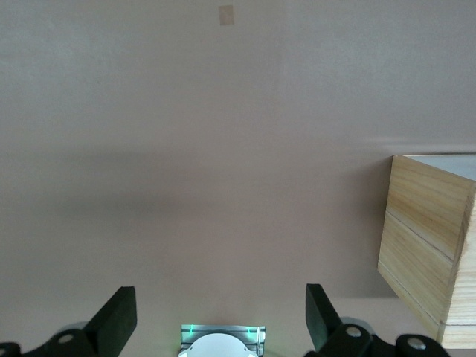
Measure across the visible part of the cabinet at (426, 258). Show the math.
Real span ≈ 26.5 cm
Endpoints: (426, 164), (426, 329)
Span in pixels = 329 − 164 = 165 px
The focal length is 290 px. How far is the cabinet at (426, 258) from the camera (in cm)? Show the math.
Distance = focal length × real span ÷ span in pixels = 290 × 26.5 ÷ 165 = 46.6 cm
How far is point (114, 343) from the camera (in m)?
0.125
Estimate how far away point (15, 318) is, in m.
0.643
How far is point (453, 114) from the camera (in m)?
0.532
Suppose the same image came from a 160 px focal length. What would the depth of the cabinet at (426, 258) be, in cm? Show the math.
Distance = focal length × real span ÷ span in pixels = 160 × 26.5 ÷ 165 = 25.7 cm
